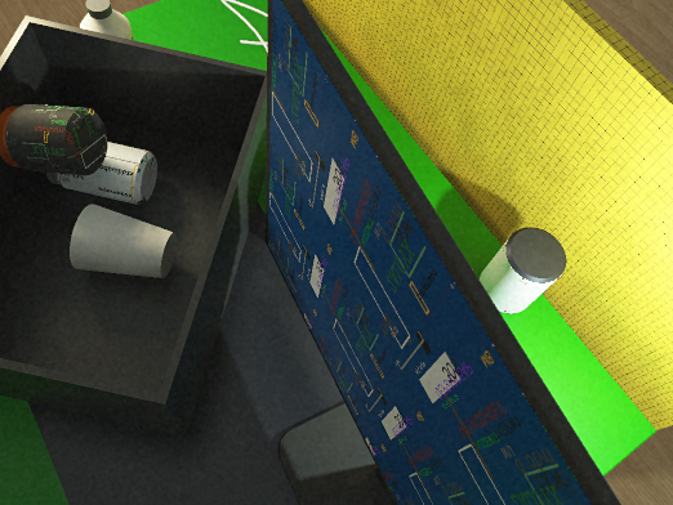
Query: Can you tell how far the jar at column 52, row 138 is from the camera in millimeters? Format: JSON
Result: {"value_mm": 669}
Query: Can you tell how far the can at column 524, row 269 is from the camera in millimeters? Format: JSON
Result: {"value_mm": 710}
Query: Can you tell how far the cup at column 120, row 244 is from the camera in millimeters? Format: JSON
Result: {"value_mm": 705}
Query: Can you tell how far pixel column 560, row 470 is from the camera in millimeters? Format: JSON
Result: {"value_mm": 282}
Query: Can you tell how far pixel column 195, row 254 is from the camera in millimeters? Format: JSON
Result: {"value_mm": 789}
